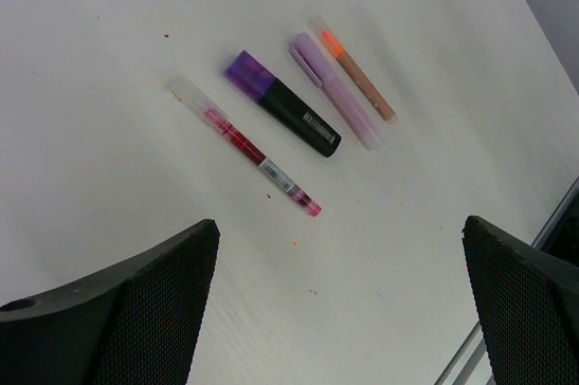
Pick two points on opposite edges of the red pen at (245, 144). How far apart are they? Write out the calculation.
Real size ≈ 14.3 cm
Endpoints: (172, 80), (320, 210)
Size in pixels = sqrt((320 - 172)^2 + (210 - 80)^2) = 197 px
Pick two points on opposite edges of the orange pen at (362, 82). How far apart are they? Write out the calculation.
Real size ≈ 12.2 cm
Endpoints: (312, 19), (394, 121)
Size in pixels = sqrt((394 - 312)^2 + (121 - 19)^2) = 131 px
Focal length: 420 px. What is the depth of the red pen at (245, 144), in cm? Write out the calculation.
Distance = focal length * real size / size in pixels = 420 * 14.3 / 197 = 30.5 cm
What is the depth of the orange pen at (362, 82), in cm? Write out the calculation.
Distance = focal length * real size / size in pixels = 420 * 12.2 / 131 = 39.1 cm
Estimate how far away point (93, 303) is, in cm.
7.8
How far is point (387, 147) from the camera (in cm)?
39.0
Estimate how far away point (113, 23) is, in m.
0.28
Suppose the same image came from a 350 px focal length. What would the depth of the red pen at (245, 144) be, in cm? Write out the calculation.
Distance = focal length * real size / size in pixels = 350 * 14.3 / 197 = 25.4 cm
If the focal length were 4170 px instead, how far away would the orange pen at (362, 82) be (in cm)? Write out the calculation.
Distance = focal length * real size / size in pixels = 4170 * 12.2 / 131 = 388.4 cm
